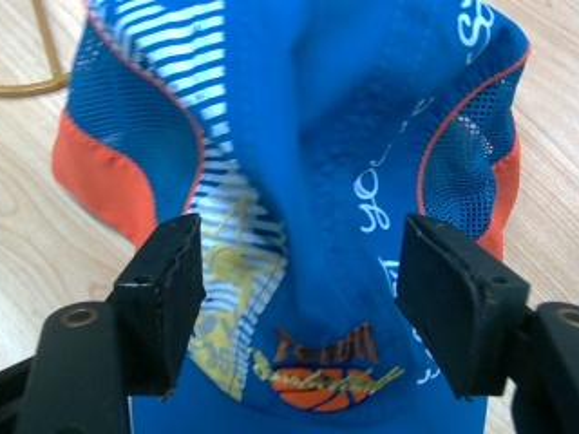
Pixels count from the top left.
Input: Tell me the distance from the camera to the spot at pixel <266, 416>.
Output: 133 mm
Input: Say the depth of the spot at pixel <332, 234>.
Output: 111 mm
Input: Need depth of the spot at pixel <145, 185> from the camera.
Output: 151 mm
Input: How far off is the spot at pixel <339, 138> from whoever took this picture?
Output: 110 mm
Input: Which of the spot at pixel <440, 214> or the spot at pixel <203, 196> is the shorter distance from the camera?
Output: The spot at pixel <203, 196>
